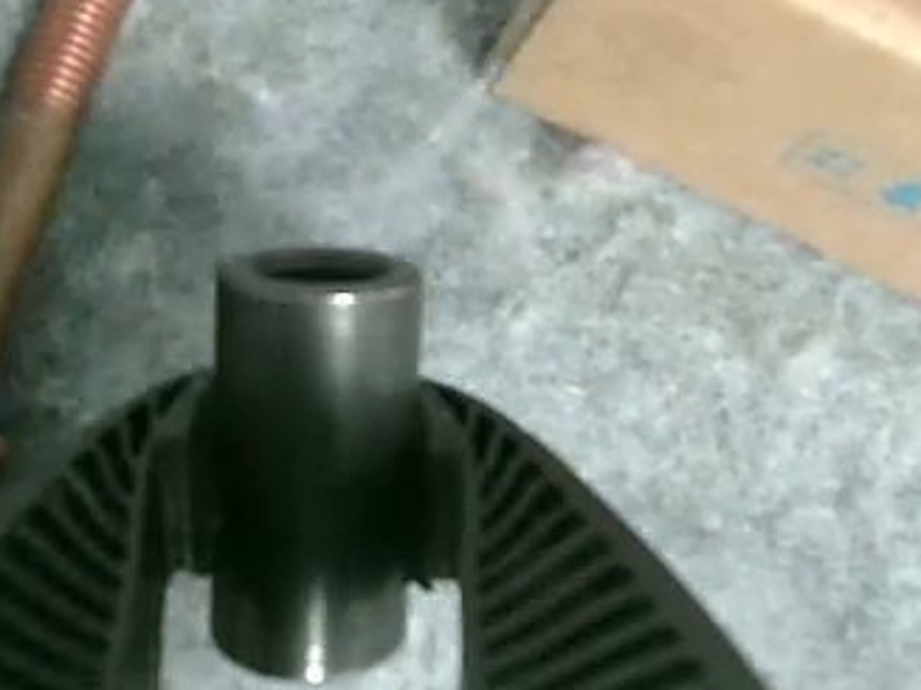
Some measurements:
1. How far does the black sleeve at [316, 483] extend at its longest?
around 3.9 cm
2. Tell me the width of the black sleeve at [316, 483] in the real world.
around 2.3 cm
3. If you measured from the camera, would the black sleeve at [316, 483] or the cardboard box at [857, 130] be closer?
the black sleeve
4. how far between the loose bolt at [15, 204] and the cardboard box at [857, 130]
around 9.3 cm
